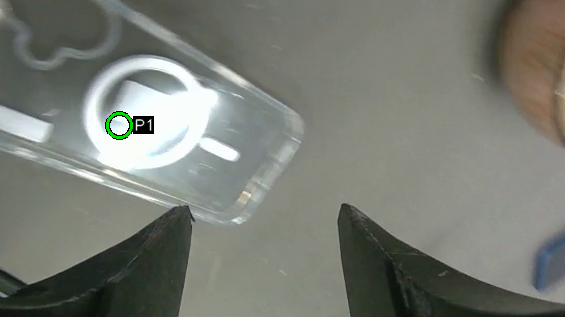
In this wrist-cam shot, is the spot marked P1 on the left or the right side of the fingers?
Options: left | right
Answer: left
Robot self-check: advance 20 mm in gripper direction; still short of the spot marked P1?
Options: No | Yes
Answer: Yes
